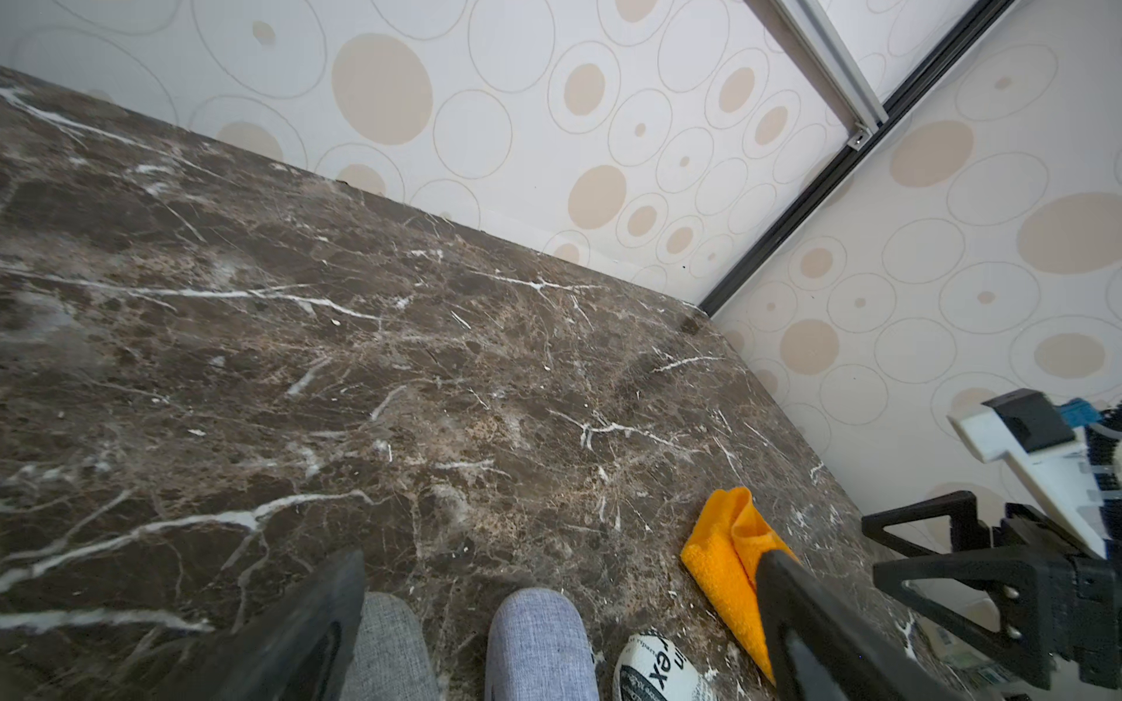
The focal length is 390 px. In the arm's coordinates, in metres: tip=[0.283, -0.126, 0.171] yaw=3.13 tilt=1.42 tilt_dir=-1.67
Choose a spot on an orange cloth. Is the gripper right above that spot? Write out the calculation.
Orange cloth: at (734, 536)
Spot straight below the gripper: below the image
Offset right in the image: about 0.258 m
Offset up in the image: about 0.139 m
Image right, in the arm's axes = (cos(yaw), sin(yaw)) = (cos(3.13), sin(3.13)) = (-1.000, 0.012)
Image up, in the arm's axes = (-sin(yaw), cos(yaw)) = (-0.012, -1.000)
Move = offset right * image right + offset up * image up = 0.258 * (-1.000, 0.012) + 0.139 * (-0.012, -1.000) = (-0.260, -0.136) m
Goal = tip + move = (0.283, -0.126) + (-0.260, -0.136) = (0.023, -0.262) m
Distance to move = sqrt((-0.260)^2 + (-0.136)^2) = 0.293 m
Lined up (within 0.02 m)? 0.293 >= 0.02, so no
